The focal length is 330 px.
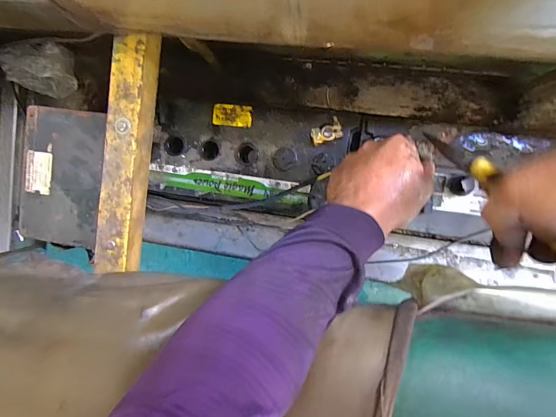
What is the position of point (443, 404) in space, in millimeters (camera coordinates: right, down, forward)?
(119, 142, 251)

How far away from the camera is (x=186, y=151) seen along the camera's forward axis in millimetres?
542

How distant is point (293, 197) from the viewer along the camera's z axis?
20.71 inches

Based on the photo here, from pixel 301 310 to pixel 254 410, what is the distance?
72mm

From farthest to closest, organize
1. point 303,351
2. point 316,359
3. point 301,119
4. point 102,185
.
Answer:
point 301,119, point 102,185, point 316,359, point 303,351

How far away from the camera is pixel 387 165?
1.054 feet

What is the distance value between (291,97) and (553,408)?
49.8 cm

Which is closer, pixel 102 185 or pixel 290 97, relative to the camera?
pixel 102 185

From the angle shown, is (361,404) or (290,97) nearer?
(361,404)

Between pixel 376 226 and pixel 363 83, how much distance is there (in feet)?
1.145

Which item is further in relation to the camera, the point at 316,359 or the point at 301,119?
the point at 301,119

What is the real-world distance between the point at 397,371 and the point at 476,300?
0.359 feet

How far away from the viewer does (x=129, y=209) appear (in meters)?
0.370

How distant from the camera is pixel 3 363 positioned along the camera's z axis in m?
0.261

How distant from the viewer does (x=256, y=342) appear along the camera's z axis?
8.75 inches

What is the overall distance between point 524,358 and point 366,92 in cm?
43.5

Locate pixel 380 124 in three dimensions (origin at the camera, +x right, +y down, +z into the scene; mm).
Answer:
(155, -128, 510)

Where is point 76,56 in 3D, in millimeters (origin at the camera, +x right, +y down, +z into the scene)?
(-378, -287, 595)

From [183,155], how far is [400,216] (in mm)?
365

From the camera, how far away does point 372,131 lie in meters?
0.508

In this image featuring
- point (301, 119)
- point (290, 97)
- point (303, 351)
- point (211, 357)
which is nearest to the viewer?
point (211, 357)

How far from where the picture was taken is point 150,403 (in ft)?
0.615

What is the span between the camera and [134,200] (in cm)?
37.8
